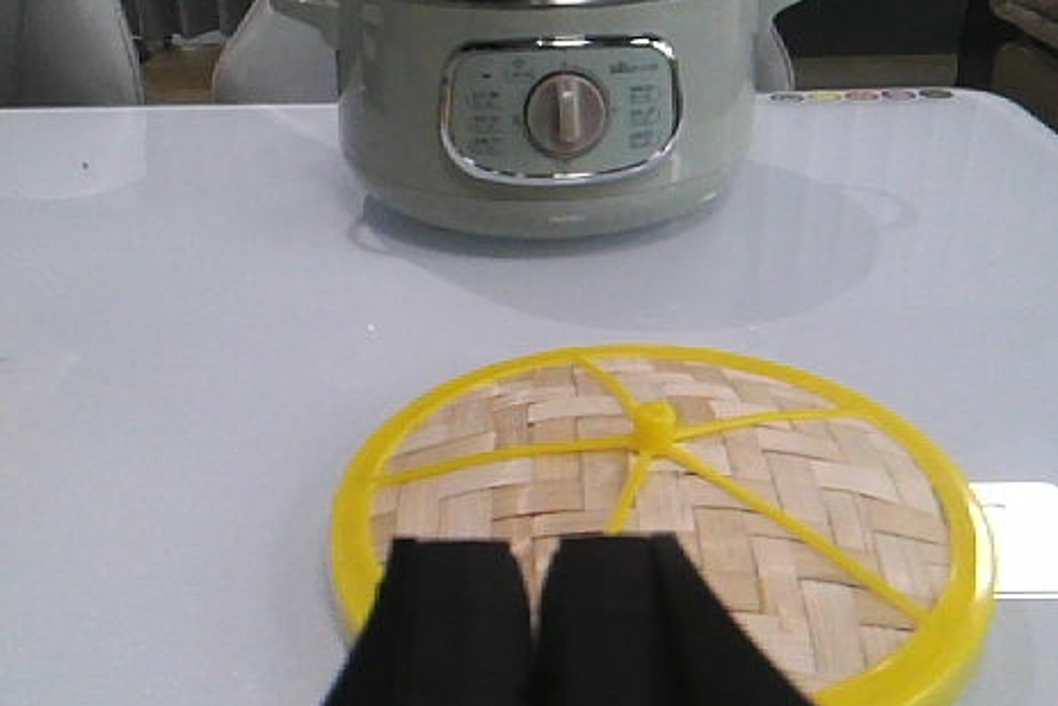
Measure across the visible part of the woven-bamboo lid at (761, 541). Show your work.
Real size ≈ 21.3 cm
Endpoints: (363, 448), (991, 595)
Apparent size = √((991 - 363)² + (595 - 448)²) = 645 px
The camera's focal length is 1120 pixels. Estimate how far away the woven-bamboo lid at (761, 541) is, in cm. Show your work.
Depth = focal length × real size / apparent size = 1120 × 21.3 / 645 = 37.0 cm
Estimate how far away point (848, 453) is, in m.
0.39
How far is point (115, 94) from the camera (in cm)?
86.8
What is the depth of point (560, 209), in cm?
57.5
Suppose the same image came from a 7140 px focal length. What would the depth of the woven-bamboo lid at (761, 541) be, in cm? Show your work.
Depth = focal length × real size / apparent size = 7140 × 21.3 / 645 = 235.8 cm
